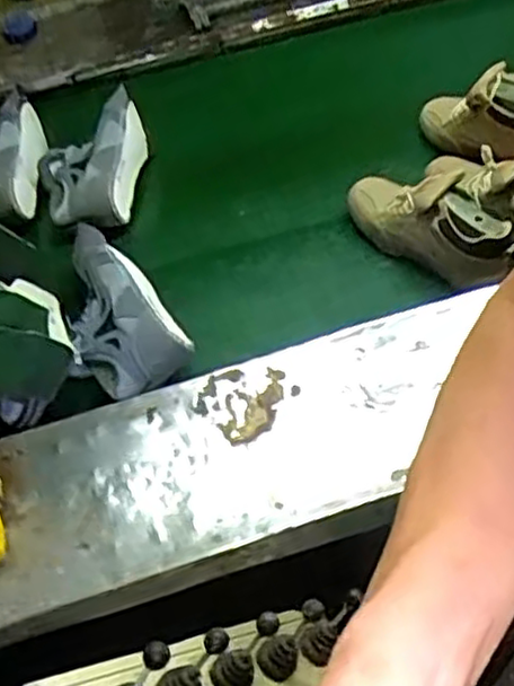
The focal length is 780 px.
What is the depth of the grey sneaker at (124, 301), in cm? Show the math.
Opposite edges: (76, 225), (178, 371)
Actual size across the view ~ 23.0 cm
Apparent size = sqrt((178 - 76)**2 + (371 - 225)**2) = 178 px
Depth = focal length * actual size / apparent size = 780 * 23.0 / 178 = 100.8 cm
